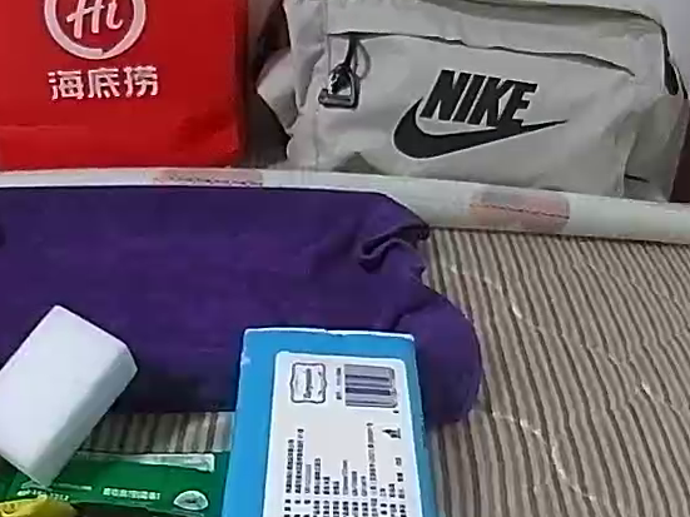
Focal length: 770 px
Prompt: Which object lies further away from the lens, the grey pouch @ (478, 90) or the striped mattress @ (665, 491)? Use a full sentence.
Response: Of the grey pouch @ (478, 90) and the striped mattress @ (665, 491), the one farther from the camera is the grey pouch.

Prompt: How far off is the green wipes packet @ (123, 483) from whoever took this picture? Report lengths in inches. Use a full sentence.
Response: The depth of the green wipes packet @ (123, 483) is 15.2 in.

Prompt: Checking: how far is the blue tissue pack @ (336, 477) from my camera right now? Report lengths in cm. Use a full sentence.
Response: From the lens, the blue tissue pack @ (336, 477) is about 31.8 cm away.

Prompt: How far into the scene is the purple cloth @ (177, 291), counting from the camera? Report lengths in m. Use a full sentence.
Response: The purple cloth @ (177, 291) appears at a camera distance of 0.523 m.

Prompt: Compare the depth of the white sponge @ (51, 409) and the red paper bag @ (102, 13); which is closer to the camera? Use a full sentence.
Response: Of the two, the white sponge @ (51, 409) and the red paper bag @ (102, 13), the one nearest the camera is the white sponge.

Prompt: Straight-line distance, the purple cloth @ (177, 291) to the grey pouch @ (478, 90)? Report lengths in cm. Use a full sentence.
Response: As the crow flies, the purple cloth @ (177, 291) to the grey pouch @ (478, 90) is 28.9 cm.

